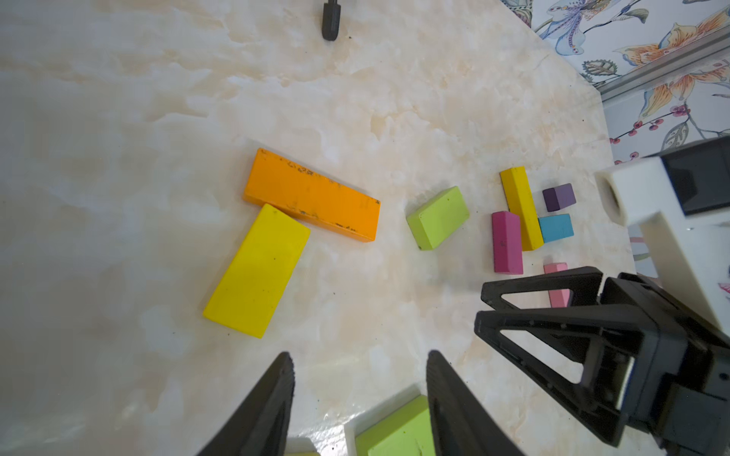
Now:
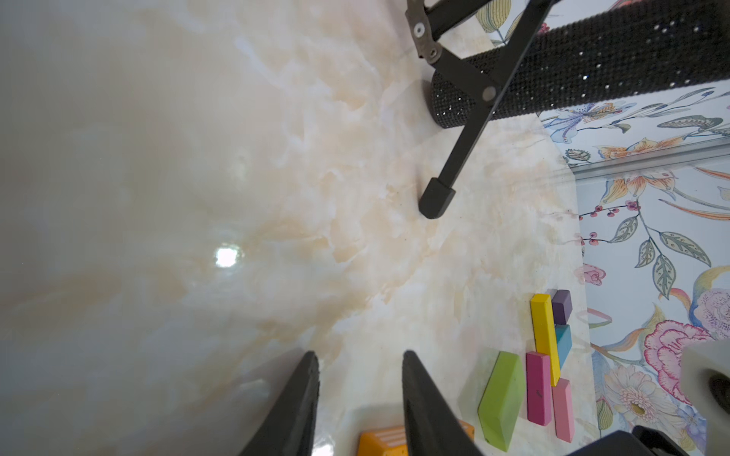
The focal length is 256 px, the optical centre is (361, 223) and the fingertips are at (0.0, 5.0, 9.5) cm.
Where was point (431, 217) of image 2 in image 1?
[331, 39]
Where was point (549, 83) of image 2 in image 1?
out of view
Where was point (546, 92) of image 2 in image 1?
out of view
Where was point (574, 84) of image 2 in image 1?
out of view
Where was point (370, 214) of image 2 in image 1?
[266, 23]
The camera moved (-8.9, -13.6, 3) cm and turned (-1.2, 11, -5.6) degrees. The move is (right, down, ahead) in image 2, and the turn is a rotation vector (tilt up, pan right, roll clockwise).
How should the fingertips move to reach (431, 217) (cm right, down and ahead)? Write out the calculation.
Match in image 1: (331, 39)
Lens distortion: small
With the camera's turn undone = (331, 39) rotated by (1.2, -11, 5.6) degrees = (298, 19)
Disparity in y = 19 - 217 = -198 px
Pixels from centre = 19 - 223 = -204 px
Depth = (focal length * move down - pixels from centre * move ahead) / disparity = (256 * (-13.6) - (-204) * 3) / (-198) = (-3481.6 - (-612)) / (-198) = -2869.6 / (-198) = 14.5 cm
Right of the camera = (x - centre x) * depth / focal length = (431 - 361) * 14.5 / 256 = 4.0 cm
Down from the camera = (y - centre y) * depth / focal length = (217 - 223) * 14.5 / 256 = -0.3 cm
Offset = (right, down, depth) - fingertips = (4.0, -0.3, 14.5) - (0.0, 5.0, 9.5) = (4.0, -5.3, 5.0) cm
Would closing now pinch that exact spot? no
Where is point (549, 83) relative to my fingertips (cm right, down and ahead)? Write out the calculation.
Match in image 1: out of view, so can't triangulate
Depth: about 13.4 cm
Right of the camera: about 9.8 cm
Down from the camera: about -6.9 cm
Offset = (right, down, depth) - fingertips = (9.8, -6.9, 13.4) - (0.0, 5.0, 9.5) = (9.8, -11.9, 3.9) cm
Would closing now pinch that exact spot? no
